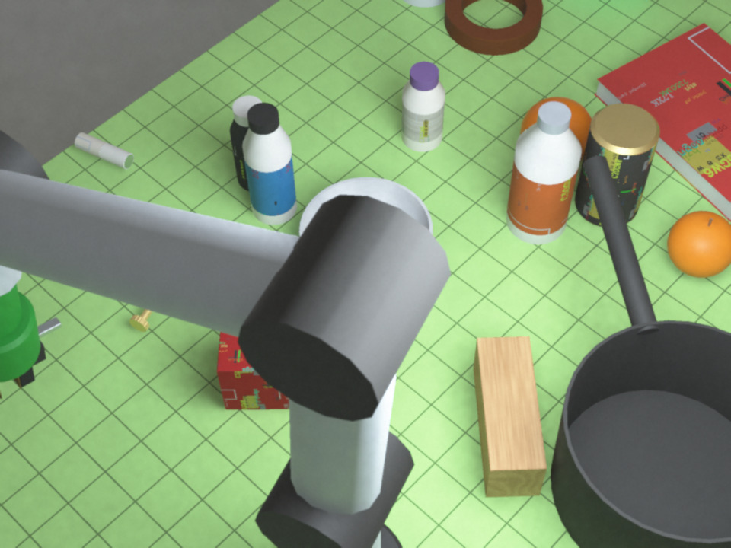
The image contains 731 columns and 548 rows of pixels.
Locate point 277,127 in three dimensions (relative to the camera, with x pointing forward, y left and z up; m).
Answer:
(1.106, 0.084, 0.139)

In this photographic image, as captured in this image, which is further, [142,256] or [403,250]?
[142,256]

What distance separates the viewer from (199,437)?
106.5cm

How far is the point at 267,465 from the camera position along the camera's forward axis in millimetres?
1048

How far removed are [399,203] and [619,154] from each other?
22.7cm

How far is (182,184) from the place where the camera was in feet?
4.056

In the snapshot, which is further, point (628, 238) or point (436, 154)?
point (436, 154)

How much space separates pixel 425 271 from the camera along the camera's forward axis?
60.8 centimetres

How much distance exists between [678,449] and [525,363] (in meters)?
0.159

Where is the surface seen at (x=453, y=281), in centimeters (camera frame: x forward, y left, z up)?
(116.0, -8.8, -0.7)

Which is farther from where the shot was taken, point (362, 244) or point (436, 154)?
point (436, 154)

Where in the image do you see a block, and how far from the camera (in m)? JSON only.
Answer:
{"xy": [509, 417], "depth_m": 1.010}

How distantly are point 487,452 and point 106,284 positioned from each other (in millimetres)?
425

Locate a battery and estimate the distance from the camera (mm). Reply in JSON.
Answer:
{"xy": [103, 151], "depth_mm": 1242}

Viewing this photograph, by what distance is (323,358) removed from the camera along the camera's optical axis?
57.8cm

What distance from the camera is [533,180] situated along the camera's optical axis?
1108 mm

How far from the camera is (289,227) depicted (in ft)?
3.941

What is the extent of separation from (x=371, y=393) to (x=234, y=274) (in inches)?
4.11

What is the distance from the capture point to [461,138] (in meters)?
1.268
